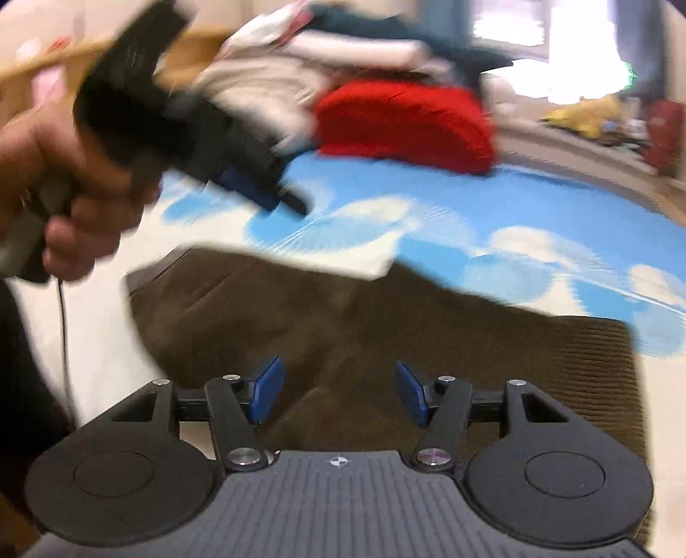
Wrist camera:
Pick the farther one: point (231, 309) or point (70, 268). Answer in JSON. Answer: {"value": "point (231, 309)"}
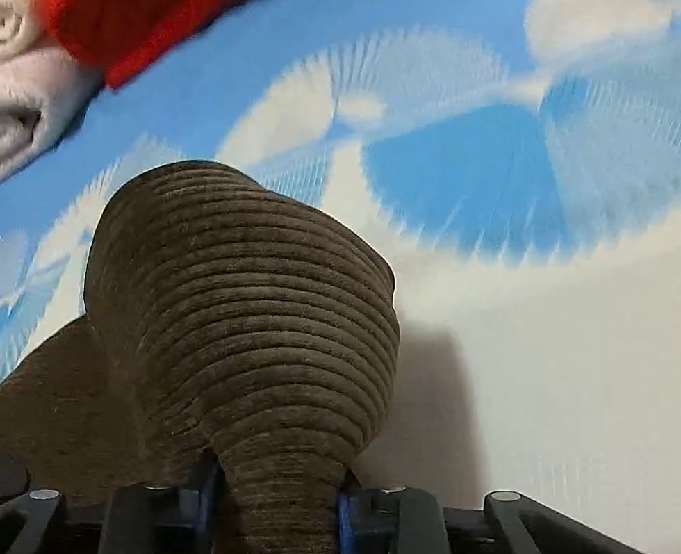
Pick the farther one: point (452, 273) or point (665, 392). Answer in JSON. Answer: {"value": "point (452, 273)"}
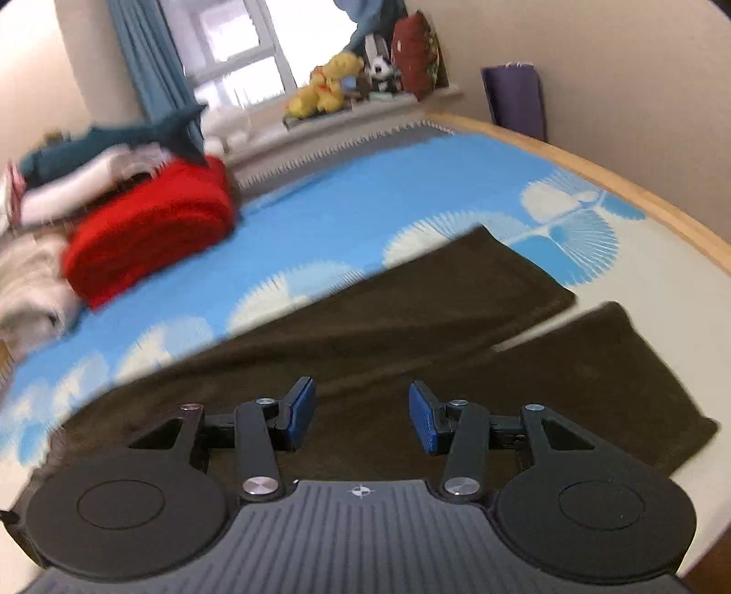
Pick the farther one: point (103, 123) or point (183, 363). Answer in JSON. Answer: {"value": "point (103, 123)"}
